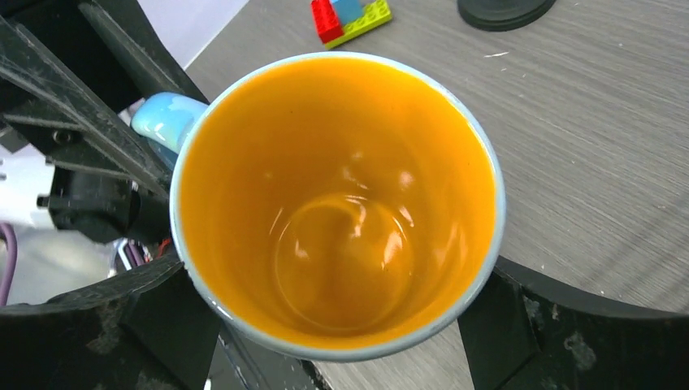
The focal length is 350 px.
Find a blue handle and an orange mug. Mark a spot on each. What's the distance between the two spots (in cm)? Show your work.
Blue handle: at (168, 114), depth ≈ 11.1 cm
Orange mug: at (338, 188), depth ≈ 14.9 cm
Offset in the image plane ≈ 5.8 cm
Depth offset = 14.9 - 11.1 = 3.8 cm
Total distance = √(offset in the image plane² + depth offset²) = √(5.8² + 3.8²) = 6.9 cm
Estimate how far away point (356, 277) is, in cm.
14.5
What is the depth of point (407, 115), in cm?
11.1
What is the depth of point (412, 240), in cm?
14.2
